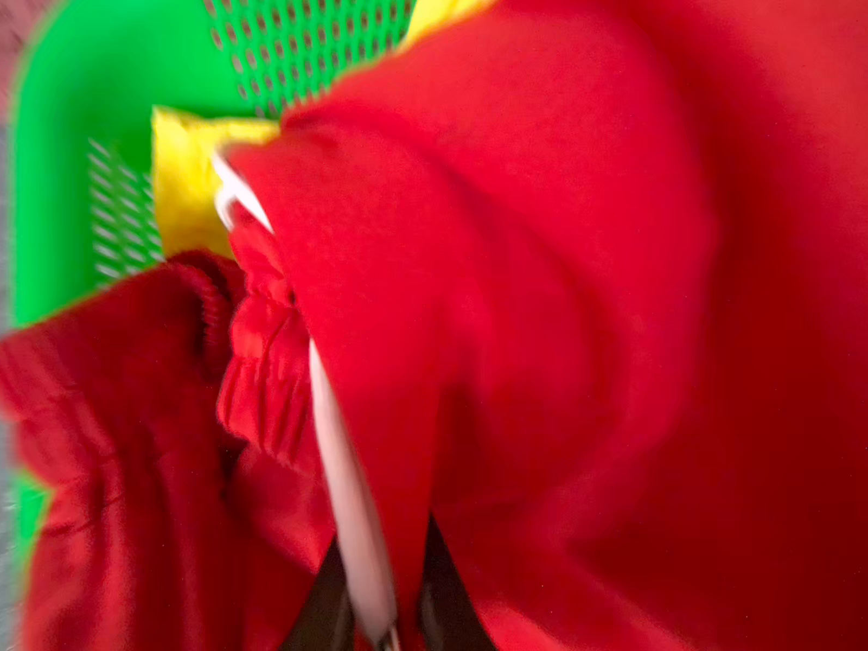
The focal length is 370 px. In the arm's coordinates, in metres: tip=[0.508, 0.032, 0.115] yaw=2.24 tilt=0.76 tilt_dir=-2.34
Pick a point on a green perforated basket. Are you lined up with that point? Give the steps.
Green perforated basket: pixel (208, 57)
Spot straight below the gripper: (377, 524)
Offset right in the image: about -0.081 m
Offset up in the image: about 0.178 m
Image right, in the arm's axes = (cos(yaw), sin(yaw)) = (cos(2.24), sin(2.24)) = (-0.620, 0.784)
Image up, in the arm's axes = (-sin(yaw), cos(yaw)) = (-0.784, -0.620)
Move = offset right * image right + offset up * image up = -0.081 * (-0.620, 0.784) + 0.178 * (-0.784, -0.620) = (-0.089, -0.174) m
New position = tip + move = (0.508, 0.032) + (-0.089, -0.174) = (0.419, -0.142) m
Length of the move = sqrt((-0.089)^2 + (-0.174)^2) = 0.195 m
Lined up (within 0.02 m)? 0.195 >= 0.02, so no
